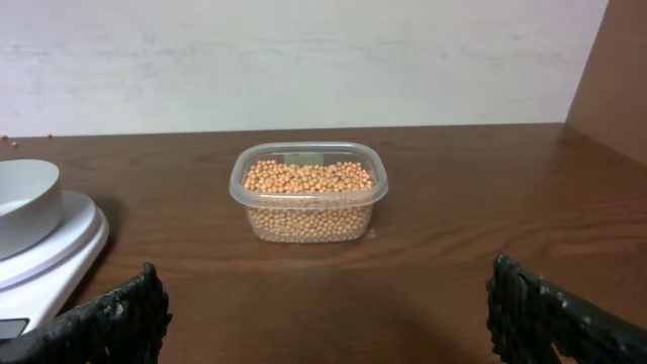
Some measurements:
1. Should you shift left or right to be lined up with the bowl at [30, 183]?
left
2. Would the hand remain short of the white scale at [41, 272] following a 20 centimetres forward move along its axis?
nope
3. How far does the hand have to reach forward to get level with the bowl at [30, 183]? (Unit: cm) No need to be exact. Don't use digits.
twenty-three centimetres
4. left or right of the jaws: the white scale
left
